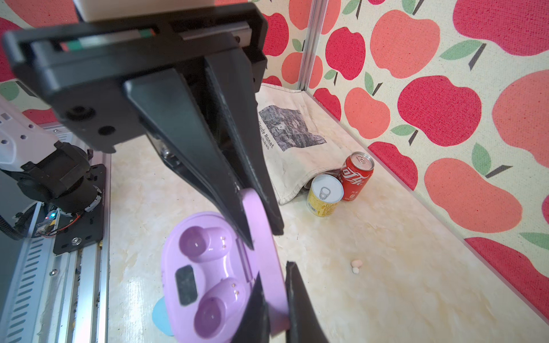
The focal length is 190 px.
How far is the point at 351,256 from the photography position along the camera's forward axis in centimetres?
41.3

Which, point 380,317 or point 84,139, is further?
point 380,317

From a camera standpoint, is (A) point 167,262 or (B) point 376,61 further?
(B) point 376,61

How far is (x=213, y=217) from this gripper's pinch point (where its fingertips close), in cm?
4.3

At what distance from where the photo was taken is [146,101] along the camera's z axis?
7.6 centimetres

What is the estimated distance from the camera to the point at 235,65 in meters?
0.094

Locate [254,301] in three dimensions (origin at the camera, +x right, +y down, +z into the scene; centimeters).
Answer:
(-0.8, 4.7, 7.0)

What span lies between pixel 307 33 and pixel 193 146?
835mm

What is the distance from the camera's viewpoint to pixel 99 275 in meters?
0.351

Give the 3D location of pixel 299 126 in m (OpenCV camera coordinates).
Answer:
(0.075, -0.114, 0.605)

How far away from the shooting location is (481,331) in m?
0.352

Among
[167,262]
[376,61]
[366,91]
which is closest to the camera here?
[167,262]

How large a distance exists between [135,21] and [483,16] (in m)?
0.601

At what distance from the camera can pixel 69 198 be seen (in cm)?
36.3

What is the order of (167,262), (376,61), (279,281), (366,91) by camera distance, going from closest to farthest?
(279,281) < (167,262) < (376,61) < (366,91)

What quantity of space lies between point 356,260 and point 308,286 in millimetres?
117

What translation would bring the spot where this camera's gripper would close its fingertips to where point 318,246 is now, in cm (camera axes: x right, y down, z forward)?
(9.3, 11.5, 32.5)

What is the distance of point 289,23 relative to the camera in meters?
0.701

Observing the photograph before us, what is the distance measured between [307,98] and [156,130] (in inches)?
31.87

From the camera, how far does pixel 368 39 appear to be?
586 mm

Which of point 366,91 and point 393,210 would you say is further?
point 366,91

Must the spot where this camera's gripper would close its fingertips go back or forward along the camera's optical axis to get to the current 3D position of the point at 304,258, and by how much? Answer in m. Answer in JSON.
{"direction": "forward", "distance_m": 0.305}

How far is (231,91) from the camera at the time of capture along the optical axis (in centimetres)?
9.1

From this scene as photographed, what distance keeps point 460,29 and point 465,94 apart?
0.428 feet

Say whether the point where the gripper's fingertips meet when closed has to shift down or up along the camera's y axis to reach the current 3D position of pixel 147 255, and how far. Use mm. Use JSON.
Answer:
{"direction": "down", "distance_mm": 112}

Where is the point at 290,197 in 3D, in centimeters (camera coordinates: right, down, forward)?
(3.5, 7.4, 47.1)

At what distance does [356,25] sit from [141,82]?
2.375 ft
